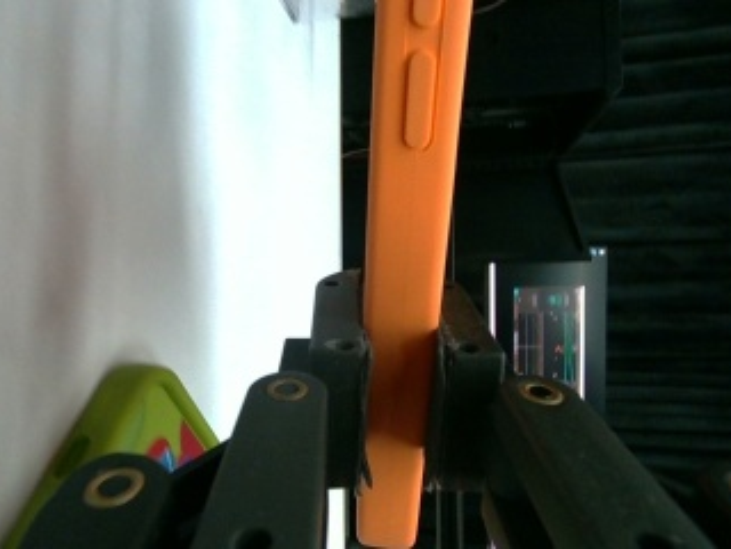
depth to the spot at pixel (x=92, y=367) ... 13cm
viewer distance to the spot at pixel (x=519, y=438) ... 6cm
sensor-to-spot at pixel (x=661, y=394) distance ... 173cm
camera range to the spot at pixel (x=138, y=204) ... 16cm
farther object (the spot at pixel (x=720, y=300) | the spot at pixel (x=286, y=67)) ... the spot at pixel (x=720, y=300)
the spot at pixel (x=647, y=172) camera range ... 160cm
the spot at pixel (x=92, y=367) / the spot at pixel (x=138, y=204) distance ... 5cm
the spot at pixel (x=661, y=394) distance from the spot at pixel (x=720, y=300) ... 36cm
